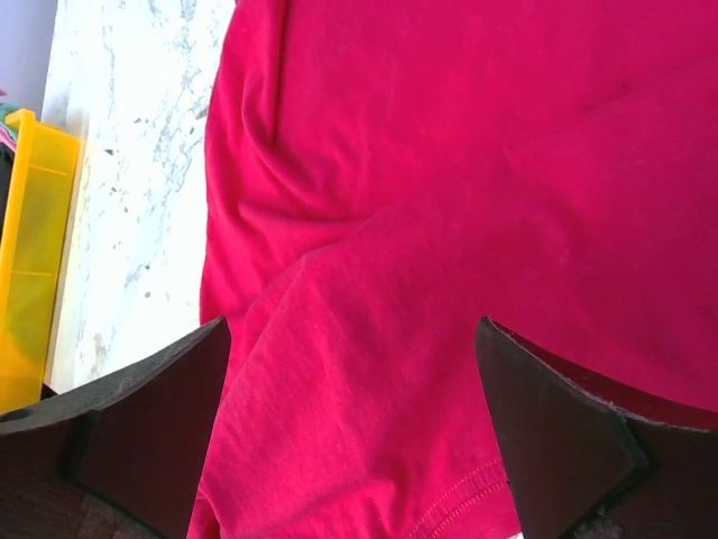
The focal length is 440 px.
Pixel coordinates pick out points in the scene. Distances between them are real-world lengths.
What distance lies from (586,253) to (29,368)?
2.015 feet

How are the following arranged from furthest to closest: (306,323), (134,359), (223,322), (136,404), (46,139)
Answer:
(46,139), (134,359), (306,323), (223,322), (136,404)

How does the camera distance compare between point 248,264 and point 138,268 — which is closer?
point 248,264

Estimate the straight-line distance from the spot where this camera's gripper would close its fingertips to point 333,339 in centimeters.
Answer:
5.6

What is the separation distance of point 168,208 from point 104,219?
0.454 feet

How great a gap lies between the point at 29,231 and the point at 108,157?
0.441 ft

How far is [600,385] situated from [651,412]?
0.052ft

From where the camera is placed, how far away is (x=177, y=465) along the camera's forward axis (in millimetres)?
107

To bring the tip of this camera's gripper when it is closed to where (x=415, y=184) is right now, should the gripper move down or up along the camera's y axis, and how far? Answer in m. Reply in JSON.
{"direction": "up", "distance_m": 0.064}

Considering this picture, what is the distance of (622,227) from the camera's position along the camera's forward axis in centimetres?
15.0

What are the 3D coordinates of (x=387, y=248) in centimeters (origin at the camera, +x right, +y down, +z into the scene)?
(1.4, -1.0, 19.8)

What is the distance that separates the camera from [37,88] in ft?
2.27

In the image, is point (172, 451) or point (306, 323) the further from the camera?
point (306, 323)

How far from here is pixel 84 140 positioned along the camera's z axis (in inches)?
21.01

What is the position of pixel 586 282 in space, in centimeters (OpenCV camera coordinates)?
(8.3, 0.4, 15.8)

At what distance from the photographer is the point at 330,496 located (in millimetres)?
222

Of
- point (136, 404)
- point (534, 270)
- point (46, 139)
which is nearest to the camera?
point (136, 404)

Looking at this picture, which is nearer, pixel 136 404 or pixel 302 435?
pixel 136 404

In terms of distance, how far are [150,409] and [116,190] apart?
436 mm

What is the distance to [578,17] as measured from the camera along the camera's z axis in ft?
0.58

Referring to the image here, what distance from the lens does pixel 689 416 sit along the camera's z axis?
71mm

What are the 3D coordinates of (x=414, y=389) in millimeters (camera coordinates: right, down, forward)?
(26, 53, 196)

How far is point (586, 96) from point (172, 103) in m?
0.35

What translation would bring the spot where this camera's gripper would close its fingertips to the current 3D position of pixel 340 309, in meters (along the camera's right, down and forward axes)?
(-0.006, -0.003, 0.052)

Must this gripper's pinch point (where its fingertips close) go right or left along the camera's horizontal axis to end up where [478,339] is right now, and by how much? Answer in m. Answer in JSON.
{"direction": "right", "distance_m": 0.044}

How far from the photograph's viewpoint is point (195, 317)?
0.34m

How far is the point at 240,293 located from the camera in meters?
0.30
